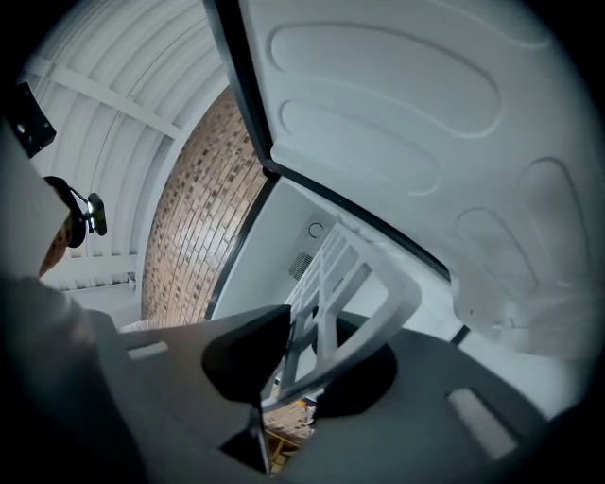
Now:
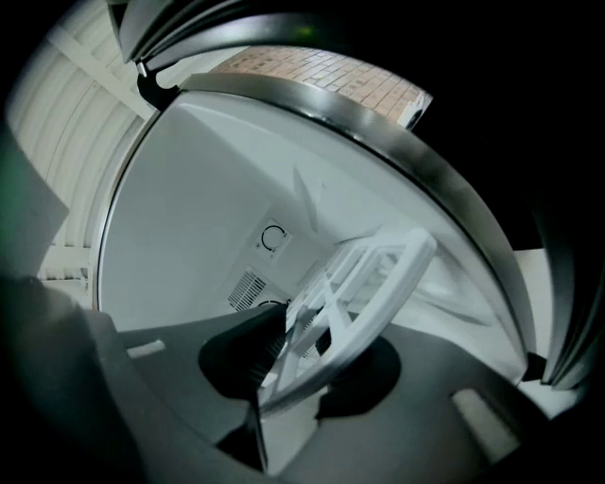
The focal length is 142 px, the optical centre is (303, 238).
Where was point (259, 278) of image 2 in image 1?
[308, 255]
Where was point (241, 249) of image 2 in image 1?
[296, 238]
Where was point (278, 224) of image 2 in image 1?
[318, 222]
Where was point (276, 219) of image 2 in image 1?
[317, 219]
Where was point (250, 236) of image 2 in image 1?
[301, 230]
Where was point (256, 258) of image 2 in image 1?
[306, 243]
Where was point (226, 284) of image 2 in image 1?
[286, 261]
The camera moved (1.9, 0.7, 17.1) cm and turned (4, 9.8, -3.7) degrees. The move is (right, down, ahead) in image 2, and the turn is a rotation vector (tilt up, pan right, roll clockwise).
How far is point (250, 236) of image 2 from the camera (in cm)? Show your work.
In image 1: (301, 230)
Lens distortion: small
Corrected for the turn = (301, 230) rotated by (-4, -9.8, 3.7) degrees = (277, 239)
Parallax in x = 277 - 250 = 27 px
Pixels from centre = 277 - 303 = -26 px
Depth = (focal length * move right - pixels from centre * move ahead) / parallax = (142 * 1.9 - (-26) * 17.1) / 27 = (269.8 - (-444.6)) / 27 = 714.4 / 27 = 26.5 cm
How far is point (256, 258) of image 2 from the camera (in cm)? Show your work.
In image 1: (306, 243)
Lens distortion: small
Corrected for the turn = (306, 243) rotated by (-4, -9.8, 3.7) degrees = (281, 252)
Parallax in x = 281 - 256 = 25 px
Pixels from centre = 281 - 303 = -22 px
Depth = (focal length * move right - pixels from centre * move ahead) / parallax = (142 * 1.9 - (-22) * 17.1) / 25 = (269.8 - (-376.2)) / 25 = 646 / 25 = 25.8 cm
